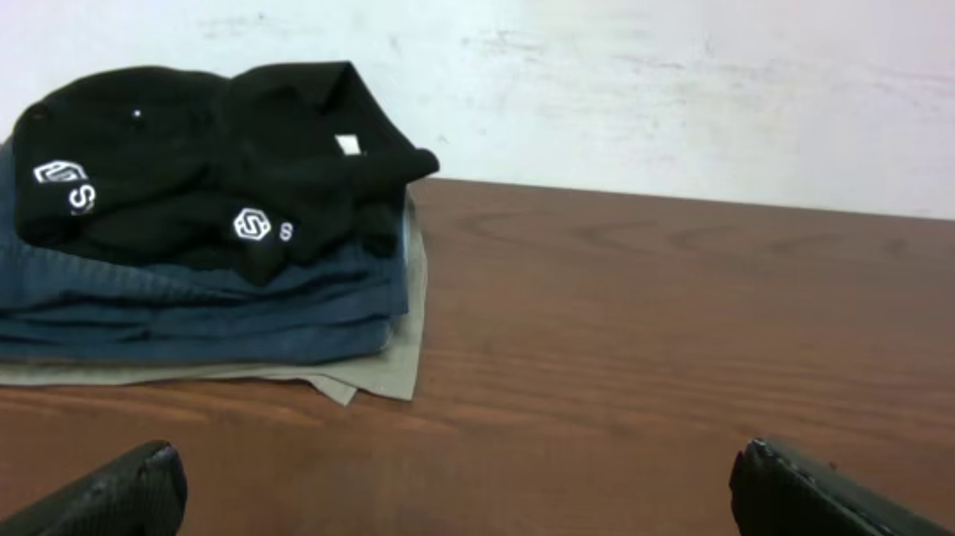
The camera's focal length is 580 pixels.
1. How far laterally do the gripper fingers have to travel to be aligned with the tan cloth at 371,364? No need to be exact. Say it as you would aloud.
two inches left
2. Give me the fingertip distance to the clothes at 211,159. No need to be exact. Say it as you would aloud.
eleven inches
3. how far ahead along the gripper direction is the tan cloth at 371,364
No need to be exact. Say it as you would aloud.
eight inches
